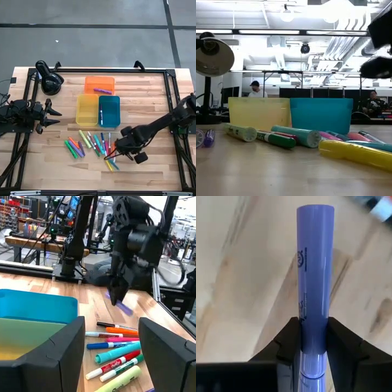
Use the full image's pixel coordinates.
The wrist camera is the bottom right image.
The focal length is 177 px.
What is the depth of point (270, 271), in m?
0.131
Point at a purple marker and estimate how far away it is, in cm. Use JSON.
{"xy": [314, 261], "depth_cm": 7.9}
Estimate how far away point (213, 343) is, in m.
0.152
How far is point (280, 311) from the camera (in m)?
0.138
